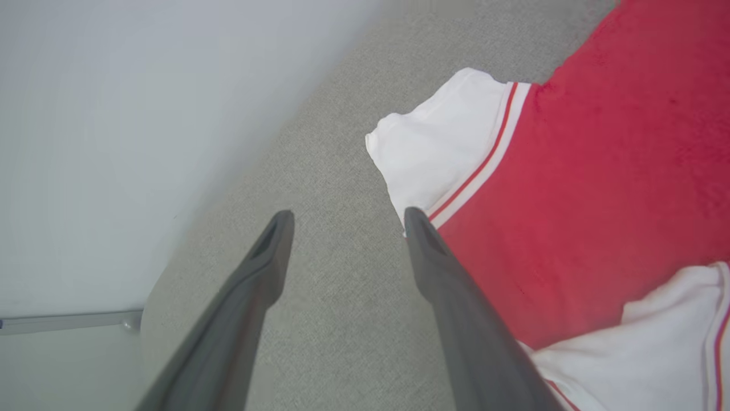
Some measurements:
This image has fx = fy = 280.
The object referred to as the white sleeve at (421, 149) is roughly 12.9 cm long.
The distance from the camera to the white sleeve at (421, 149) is 26.7 cm.
